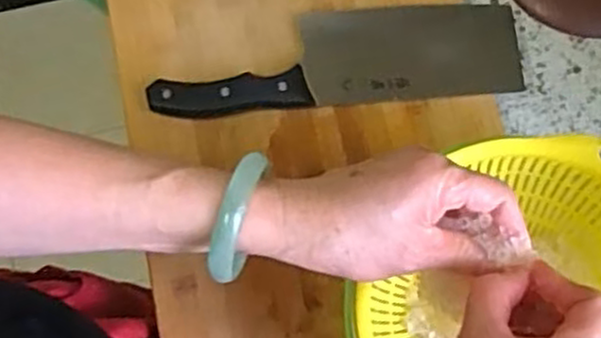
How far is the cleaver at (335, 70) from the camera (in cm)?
60.7
